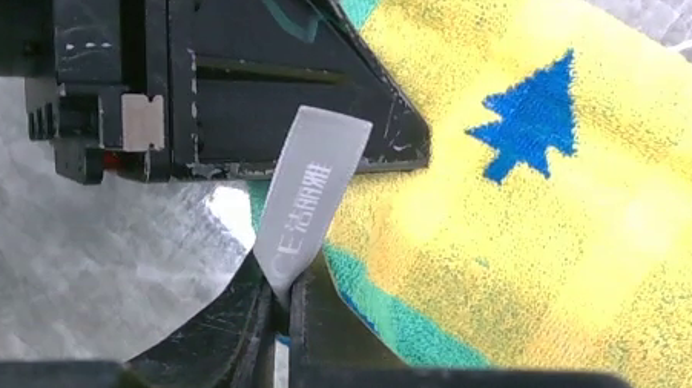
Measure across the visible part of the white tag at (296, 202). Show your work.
True span ≈ 1.3 cm
Endpoints: (268, 191), (331, 216)
Apparent span = √((331 − 268)² + (216 − 191)²) = 68 px
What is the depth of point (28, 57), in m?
0.116
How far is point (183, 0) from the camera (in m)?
0.116
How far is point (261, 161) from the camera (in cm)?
13.9
